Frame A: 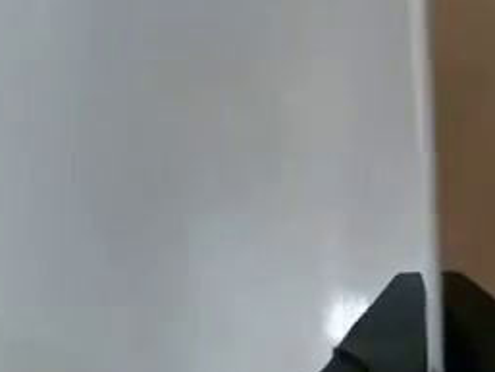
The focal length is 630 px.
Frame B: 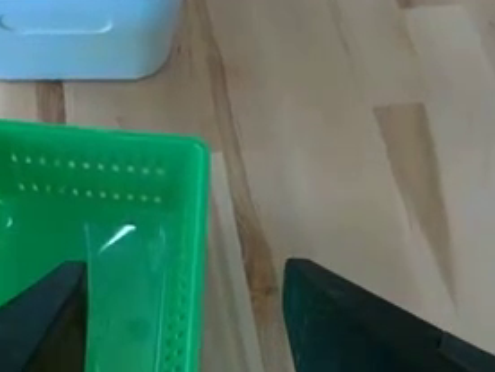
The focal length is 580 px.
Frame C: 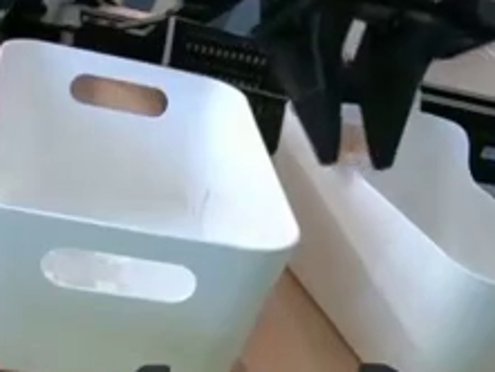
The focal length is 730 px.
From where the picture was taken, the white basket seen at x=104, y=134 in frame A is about 17.4 cm away.
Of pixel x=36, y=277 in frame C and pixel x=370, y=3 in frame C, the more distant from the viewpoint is pixel x=370, y=3 in frame C.
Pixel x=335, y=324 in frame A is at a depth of 15.8 cm.
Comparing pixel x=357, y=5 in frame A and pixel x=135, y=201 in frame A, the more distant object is pixel x=135, y=201 in frame A.
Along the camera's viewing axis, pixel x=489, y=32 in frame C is 38.4 cm out.
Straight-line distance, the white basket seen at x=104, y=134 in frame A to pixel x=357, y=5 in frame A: 7.5 cm.
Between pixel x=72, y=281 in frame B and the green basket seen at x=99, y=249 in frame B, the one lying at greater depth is the green basket seen at x=99, y=249 in frame B.
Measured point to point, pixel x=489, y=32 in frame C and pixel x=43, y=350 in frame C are 26.8 cm apart.
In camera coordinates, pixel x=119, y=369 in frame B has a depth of 27.4 cm.
